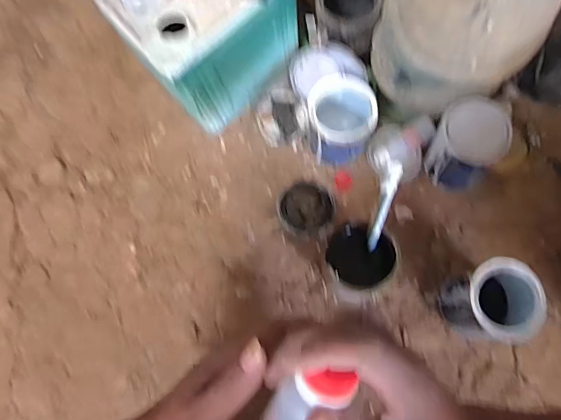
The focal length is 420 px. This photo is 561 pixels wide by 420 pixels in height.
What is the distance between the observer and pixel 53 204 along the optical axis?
791 mm

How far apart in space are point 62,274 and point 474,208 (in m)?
0.757

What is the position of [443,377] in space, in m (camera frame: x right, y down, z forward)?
(0.276, 0.285, 0.690)

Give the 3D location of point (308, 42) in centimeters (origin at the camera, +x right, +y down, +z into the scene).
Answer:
(5.3, -30.5, 75.7)

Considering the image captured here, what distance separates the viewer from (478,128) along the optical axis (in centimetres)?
64.7

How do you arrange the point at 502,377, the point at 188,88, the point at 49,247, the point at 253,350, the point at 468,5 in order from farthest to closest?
the point at 49,247
the point at 502,377
the point at 188,88
the point at 468,5
the point at 253,350

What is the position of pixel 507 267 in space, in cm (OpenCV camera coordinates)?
(33.5, 8.5, 59.6)

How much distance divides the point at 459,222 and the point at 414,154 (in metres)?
0.150

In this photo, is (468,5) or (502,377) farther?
(502,377)

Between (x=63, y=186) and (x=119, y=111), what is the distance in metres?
0.174

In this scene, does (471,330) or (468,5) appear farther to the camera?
(471,330)

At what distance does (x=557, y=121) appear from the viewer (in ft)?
2.685

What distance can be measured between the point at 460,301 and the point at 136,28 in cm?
61.2

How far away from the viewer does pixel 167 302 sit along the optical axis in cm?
74.8

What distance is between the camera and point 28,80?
2.727 ft

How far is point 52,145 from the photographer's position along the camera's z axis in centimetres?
80.4

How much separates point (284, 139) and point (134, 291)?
386mm

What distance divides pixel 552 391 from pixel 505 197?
0.347 m

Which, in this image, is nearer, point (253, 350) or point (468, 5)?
point (253, 350)

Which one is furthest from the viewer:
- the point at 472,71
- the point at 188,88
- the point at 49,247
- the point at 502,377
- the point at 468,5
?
the point at 49,247

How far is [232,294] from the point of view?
0.739 metres

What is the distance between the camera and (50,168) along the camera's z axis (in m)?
0.799

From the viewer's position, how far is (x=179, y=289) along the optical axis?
750 mm
